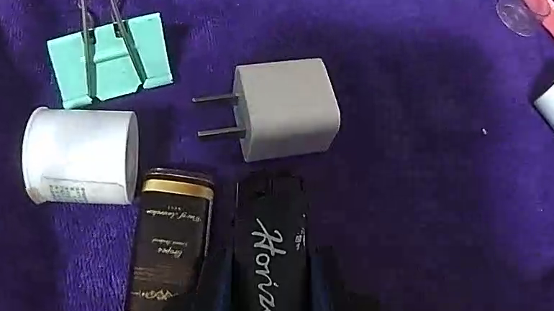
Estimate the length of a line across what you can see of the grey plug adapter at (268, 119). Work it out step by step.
Real size ≈ 3.1 cm
Opposite edges: (260, 63), (274, 158)
Size in pixels = √((274 - 260)² + (158 - 63)²) = 96 px
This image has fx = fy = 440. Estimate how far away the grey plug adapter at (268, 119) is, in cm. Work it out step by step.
Depth = focal length · real size / size in pixels = 440 · 3.1 / 96 = 14.2 cm
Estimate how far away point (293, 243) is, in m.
0.117
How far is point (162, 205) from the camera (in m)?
0.129
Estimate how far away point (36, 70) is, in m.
0.144
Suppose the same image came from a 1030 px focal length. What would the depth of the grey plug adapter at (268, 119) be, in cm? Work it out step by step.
Depth = focal length · real size / size in pixels = 1030 · 3.1 / 96 = 33.3 cm
